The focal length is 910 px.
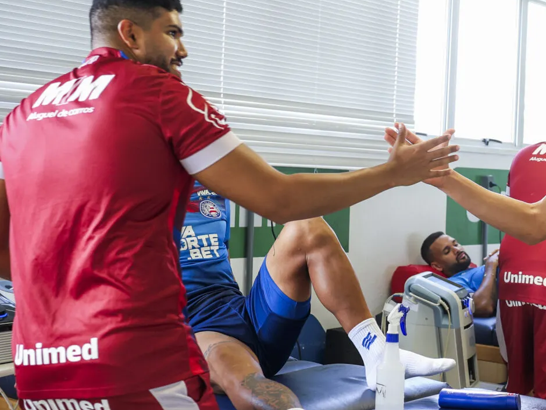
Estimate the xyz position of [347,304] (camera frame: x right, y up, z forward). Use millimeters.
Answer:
(198, -266, 2420)

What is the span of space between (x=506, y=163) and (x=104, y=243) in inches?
170

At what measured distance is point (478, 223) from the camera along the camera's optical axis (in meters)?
5.32

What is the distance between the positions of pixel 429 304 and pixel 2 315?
191 cm

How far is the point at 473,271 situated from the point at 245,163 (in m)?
3.11

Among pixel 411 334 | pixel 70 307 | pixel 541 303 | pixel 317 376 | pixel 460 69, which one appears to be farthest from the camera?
pixel 460 69

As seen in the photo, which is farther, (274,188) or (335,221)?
(335,221)

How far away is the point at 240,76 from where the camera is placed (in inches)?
156

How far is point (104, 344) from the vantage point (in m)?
1.60

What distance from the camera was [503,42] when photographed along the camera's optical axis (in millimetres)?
5598

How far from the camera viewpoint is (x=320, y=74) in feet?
14.1

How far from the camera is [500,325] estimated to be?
3.37 m

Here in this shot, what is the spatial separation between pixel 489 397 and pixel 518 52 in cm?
390

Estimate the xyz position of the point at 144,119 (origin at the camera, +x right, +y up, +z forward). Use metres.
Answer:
(-0.22, 0.15, 1.65)

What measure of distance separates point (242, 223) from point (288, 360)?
1.11 m

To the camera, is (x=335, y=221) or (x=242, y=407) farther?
(x=335, y=221)

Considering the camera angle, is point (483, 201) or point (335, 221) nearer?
point (483, 201)

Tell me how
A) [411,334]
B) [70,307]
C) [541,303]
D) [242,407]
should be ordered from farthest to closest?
[411,334]
[541,303]
[242,407]
[70,307]

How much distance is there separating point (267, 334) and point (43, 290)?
38.1 inches

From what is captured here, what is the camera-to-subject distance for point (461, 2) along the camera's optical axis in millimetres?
5265

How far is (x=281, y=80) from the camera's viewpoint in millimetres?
4116

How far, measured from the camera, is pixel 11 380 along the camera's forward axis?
9.04 ft

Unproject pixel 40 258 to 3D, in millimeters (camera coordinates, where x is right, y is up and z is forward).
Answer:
(-407, -98, 1686)
